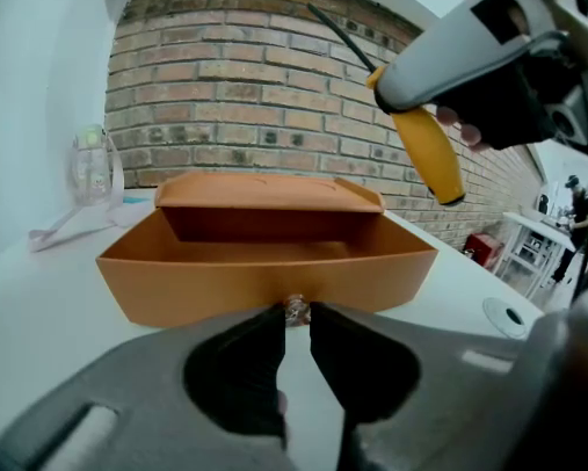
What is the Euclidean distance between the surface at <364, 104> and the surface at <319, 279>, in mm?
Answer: 590 mm
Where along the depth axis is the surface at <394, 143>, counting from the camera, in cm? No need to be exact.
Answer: 53 cm
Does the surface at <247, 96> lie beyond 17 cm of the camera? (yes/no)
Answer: Yes
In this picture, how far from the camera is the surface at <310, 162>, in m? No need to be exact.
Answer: 0.50 m
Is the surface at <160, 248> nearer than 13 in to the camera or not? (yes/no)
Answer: Yes
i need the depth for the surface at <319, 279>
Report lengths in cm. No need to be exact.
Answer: 12 cm
